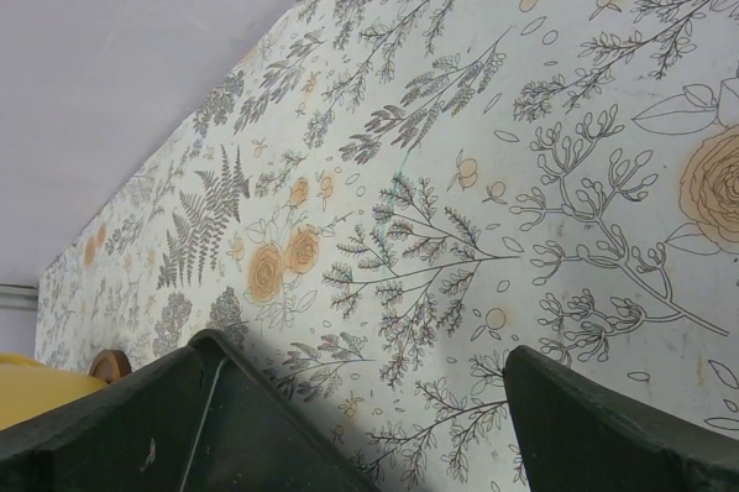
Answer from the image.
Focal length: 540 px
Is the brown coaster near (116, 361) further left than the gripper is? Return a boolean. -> True
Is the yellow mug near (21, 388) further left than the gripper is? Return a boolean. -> True
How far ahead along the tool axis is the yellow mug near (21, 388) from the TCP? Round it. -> About 14 centimeters.
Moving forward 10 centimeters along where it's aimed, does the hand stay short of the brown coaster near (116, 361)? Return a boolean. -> True
